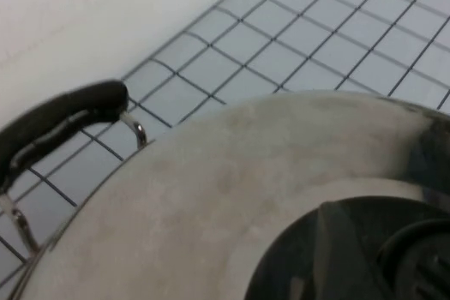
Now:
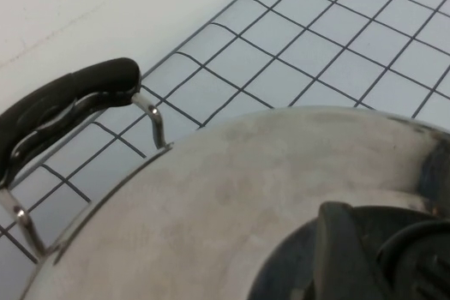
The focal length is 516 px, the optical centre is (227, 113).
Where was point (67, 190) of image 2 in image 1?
[46, 187]
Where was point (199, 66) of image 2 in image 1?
[172, 73]
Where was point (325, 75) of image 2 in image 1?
[289, 82]
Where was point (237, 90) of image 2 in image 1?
[207, 96]
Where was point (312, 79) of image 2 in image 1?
[277, 86]
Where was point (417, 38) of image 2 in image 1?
[374, 50]
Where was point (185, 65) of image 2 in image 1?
[159, 72]
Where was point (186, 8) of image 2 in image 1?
[160, 19]
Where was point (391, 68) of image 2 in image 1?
[349, 77]
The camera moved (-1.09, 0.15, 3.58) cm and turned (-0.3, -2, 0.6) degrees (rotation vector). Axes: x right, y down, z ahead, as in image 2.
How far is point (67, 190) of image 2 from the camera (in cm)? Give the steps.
In image 1: (46, 187)
Lens distortion: small
With the camera's turn undone = (46, 187) rotated by (0.3, 2, -0.6) degrees = (67, 185)
Disparity in y = 185 - 190 = -5 px, too small to triangulate
Estimated depth: about 39.4 cm
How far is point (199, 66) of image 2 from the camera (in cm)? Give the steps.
In image 1: (172, 73)
Lens distortion: small
With the camera's turn undone = (172, 73) rotated by (0.3, 2, -0.6) degrees = (190, 71)
Disparity in x = 190 - 199 = -9 px, too small to triangulate
Estimated depth: about 48.7 cm
